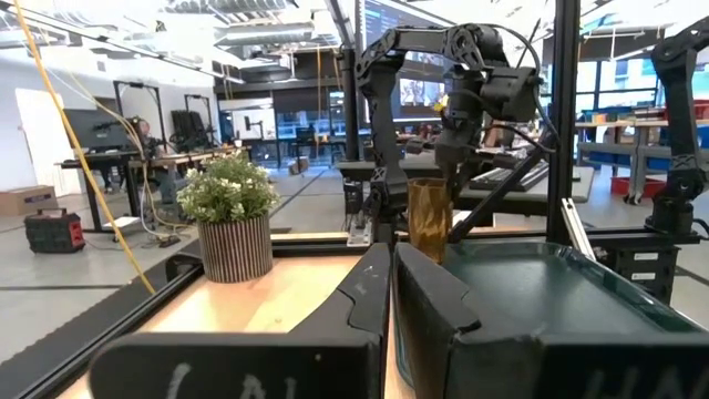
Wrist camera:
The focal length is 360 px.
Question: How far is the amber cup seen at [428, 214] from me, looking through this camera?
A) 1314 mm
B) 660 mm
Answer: B

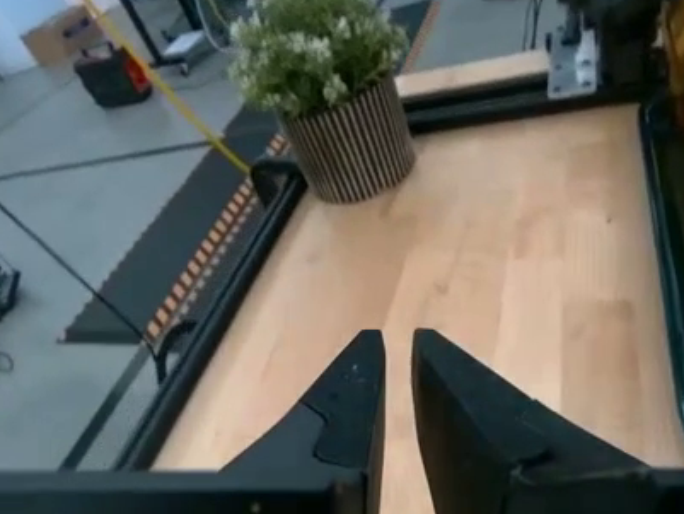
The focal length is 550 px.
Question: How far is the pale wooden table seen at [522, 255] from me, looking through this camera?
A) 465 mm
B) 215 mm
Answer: A

